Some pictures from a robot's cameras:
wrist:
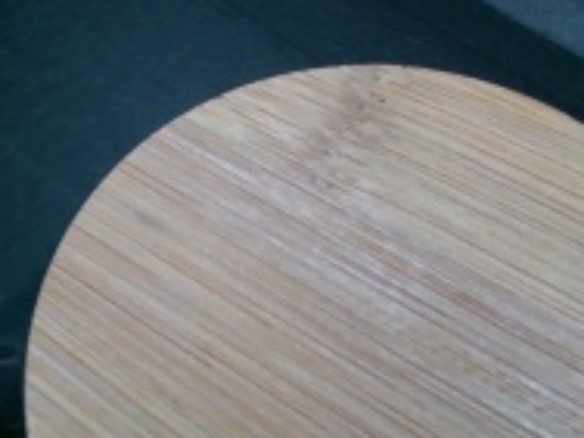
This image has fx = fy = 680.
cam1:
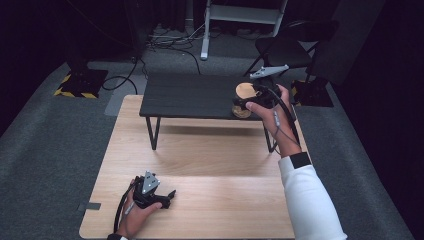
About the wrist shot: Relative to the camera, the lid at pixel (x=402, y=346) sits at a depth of 3 inches.
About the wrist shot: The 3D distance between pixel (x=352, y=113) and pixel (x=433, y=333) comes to 1 inch.
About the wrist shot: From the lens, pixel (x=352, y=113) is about 3 inches away.
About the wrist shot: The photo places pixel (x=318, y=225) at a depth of 3 inches.
